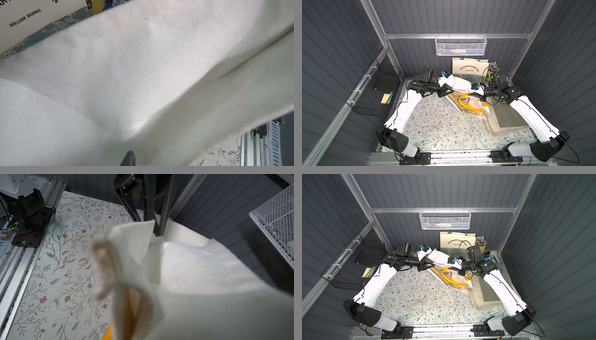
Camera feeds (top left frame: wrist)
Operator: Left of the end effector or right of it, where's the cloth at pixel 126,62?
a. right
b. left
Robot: b. left
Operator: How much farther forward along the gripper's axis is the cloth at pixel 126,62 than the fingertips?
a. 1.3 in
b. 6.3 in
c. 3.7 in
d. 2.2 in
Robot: a. 1.3 in
